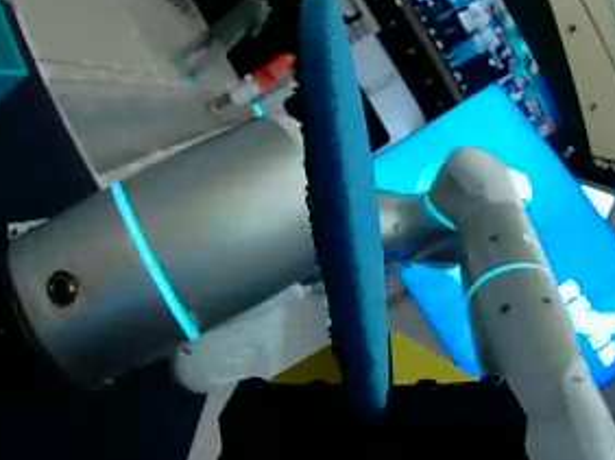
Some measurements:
distance from camera to the spot at pixel [552, 153]:
1.32 m
camera depth of the spot at pixel [234, 175]:
0.23 m
the spot at pixel [522, 22] depth (from camera):
6.16 m
deeper object, the spot at pixel [531, 40] vs the spot at pixel [483, 103]:
The spot at pixel [531, 40]
the spot at pixel [421, 83] z distance from camera:
7.41 m
lens-to-spot at pixel [125, 29] distance:
4.07 m
